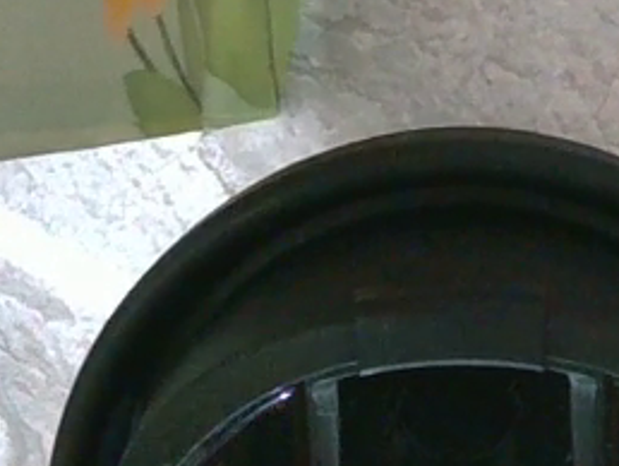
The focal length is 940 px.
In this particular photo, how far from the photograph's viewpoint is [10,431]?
0.752ft

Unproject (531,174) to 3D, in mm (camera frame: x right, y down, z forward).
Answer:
(22, -6, 92)

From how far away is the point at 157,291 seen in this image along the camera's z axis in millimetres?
100

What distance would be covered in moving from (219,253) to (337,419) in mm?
23

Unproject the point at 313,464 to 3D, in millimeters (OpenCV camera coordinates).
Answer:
(1, 21, 86)

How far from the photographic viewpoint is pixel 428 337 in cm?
7.9

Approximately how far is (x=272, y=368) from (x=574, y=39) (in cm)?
13.7

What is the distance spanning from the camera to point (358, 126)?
0.20 meters

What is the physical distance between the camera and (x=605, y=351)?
77 millimetres

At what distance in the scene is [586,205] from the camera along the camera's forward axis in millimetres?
93

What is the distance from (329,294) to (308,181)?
14 millimetres

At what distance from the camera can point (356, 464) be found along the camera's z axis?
86 millimetres

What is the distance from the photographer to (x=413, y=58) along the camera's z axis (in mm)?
200

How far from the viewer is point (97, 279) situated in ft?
0.72

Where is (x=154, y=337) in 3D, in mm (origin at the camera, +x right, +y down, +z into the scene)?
(-16, 11, 101)
